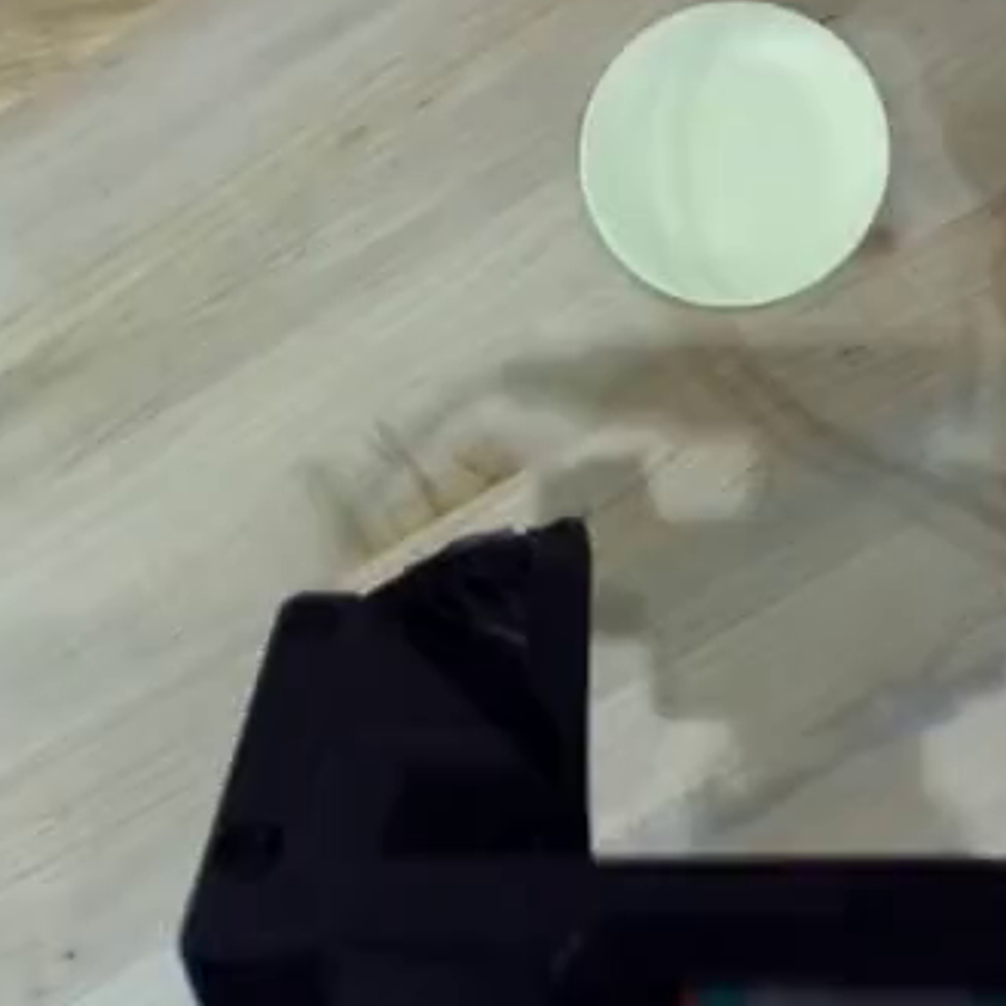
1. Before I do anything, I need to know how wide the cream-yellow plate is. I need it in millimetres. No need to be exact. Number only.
116
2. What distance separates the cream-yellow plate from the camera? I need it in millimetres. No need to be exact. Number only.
419
